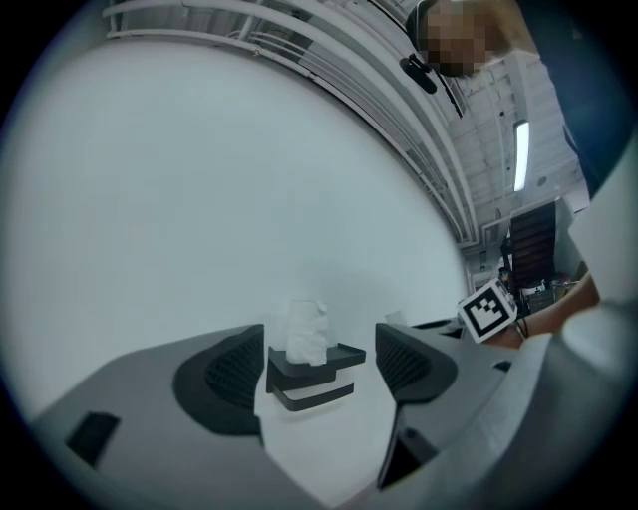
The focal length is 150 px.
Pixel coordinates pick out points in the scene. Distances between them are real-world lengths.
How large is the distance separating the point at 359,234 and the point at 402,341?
446 millimetres

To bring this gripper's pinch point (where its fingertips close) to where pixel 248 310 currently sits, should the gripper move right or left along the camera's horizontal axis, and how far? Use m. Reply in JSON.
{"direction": "left", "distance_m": 0.138}

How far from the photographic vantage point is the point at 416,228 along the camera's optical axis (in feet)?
2.882

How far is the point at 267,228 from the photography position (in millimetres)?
306

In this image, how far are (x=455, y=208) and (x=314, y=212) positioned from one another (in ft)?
8.103

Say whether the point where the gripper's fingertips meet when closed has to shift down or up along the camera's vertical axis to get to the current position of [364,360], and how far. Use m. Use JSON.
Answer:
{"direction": "down", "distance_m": 0.157}

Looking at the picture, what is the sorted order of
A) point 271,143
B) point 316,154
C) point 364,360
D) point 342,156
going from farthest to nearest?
point 342,156 → point 316,154 → point 271,143 → point 364,360

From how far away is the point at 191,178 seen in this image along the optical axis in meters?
0.232

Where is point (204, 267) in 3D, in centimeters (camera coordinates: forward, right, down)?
(21.9, -19.9, 2.6)

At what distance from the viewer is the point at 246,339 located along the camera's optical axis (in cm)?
6.5

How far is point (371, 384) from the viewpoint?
351 millimetres

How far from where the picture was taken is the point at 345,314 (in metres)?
0.365

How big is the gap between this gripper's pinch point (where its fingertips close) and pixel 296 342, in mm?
136

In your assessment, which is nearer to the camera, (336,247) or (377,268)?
(336,247)

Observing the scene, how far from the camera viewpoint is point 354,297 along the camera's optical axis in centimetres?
39.8

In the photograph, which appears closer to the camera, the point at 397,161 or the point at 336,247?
the point at 336,247

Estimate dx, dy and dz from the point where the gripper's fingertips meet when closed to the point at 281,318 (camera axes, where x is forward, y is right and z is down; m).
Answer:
(0.163, -0.085, 0.076)

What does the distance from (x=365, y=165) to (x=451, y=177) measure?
1361 millimetres

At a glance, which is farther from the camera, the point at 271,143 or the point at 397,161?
the point at 397,161

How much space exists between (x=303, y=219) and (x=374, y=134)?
1200 mm

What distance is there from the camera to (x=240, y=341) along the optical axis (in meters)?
0.061

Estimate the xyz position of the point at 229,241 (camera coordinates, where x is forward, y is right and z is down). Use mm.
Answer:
(255, -171, -20)

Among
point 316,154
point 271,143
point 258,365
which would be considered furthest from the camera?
point 316,154

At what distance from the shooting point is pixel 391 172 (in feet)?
2.969

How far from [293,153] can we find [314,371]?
54.0 centimetres

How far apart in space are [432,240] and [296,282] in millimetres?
1255

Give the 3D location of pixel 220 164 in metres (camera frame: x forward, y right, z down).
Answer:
(0.274, -0.228, -0.199)
